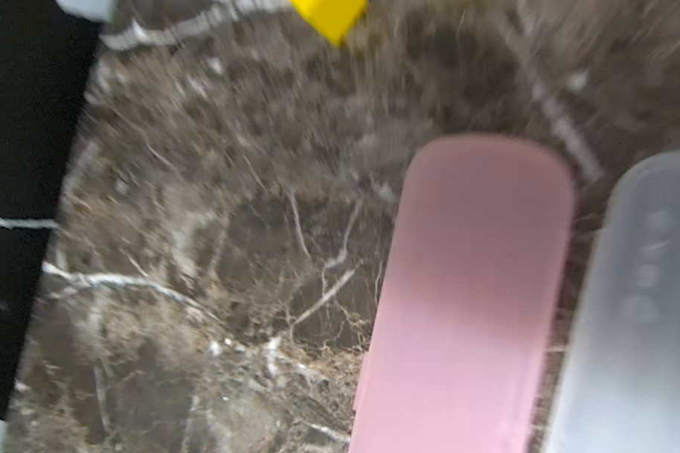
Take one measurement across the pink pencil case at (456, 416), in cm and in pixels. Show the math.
Physical size ~ 8.4 cm
Opposite edges: (356, 396), (529, 431)
Apparent size = sqrt((529 - 356)**2 + (431 - 396)**2) = 177 px
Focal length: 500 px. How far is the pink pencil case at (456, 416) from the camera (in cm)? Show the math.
Distance from the camera = focal length * physical size / apparent size = 500 * 8.4 / 177 = 23.7 cm
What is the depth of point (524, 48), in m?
0.225
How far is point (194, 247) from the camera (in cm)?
30.7
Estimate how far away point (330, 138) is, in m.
0.268
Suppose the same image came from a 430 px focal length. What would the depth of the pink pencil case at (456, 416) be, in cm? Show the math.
Distance from the camera = focal length * physical size / apparent size = 430 * 8.4 / 177 = 20.4 cm
